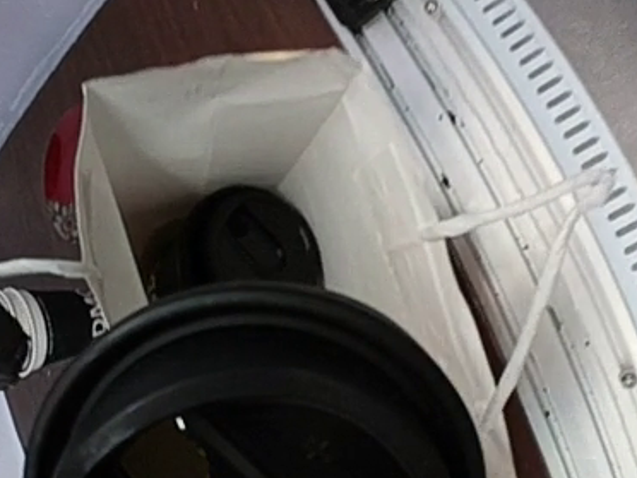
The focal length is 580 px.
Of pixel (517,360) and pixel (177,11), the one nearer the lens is pixel (517,360).
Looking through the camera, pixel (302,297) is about 3.7 inches away.
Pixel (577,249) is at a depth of 13.2 inches.
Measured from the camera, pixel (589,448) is 13.0 inches away.
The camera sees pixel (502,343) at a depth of 14.3 inches.
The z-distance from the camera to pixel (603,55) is 12.5 inches.
